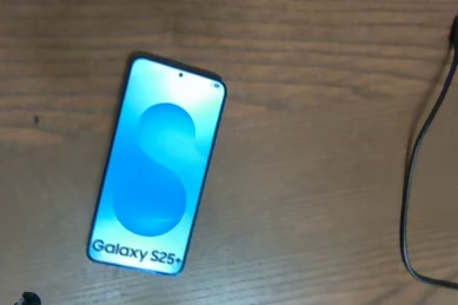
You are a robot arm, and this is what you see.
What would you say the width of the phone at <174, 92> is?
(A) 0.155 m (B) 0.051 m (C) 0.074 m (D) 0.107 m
C

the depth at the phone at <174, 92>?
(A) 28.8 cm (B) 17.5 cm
A

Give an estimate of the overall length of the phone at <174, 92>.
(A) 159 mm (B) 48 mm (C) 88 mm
A

